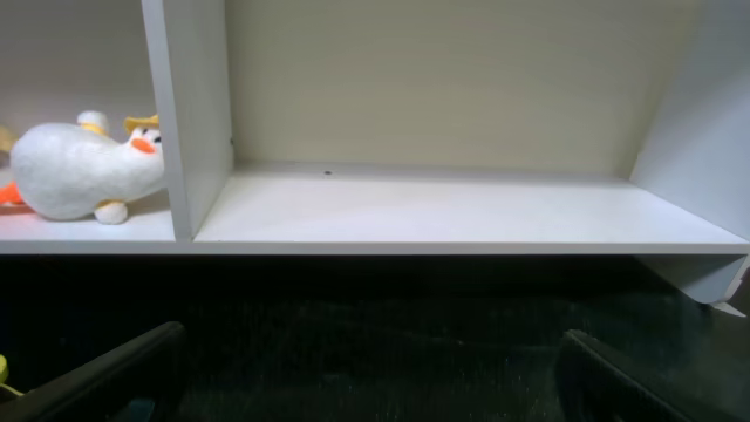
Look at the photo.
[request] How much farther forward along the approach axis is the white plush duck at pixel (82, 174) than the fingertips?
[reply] 19.4 cm
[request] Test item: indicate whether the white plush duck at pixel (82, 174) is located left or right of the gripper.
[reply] Left
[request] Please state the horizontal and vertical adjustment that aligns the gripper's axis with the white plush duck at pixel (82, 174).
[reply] 22.6 cm to the left and 3.7 cm down
